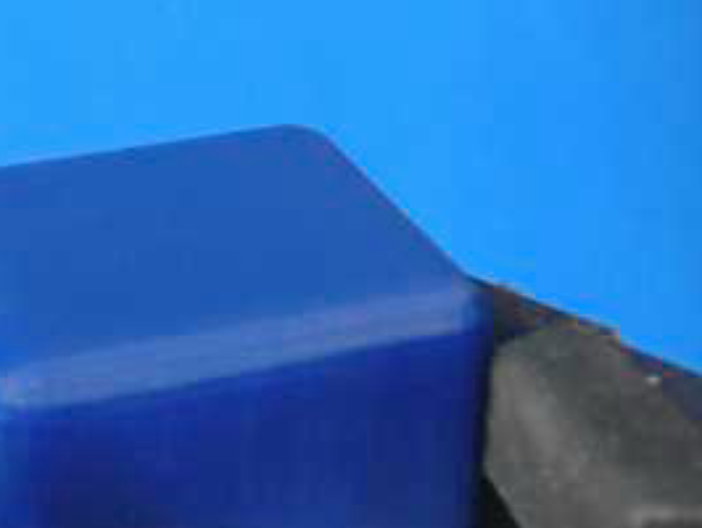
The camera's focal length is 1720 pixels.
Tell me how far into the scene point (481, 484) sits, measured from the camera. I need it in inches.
5.0 in
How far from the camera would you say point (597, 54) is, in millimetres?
445 mm
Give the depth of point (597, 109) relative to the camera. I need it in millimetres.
441 mm
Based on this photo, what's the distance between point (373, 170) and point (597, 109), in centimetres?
6.1 cm
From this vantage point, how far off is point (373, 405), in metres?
0.122 m
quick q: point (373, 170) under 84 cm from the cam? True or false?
True
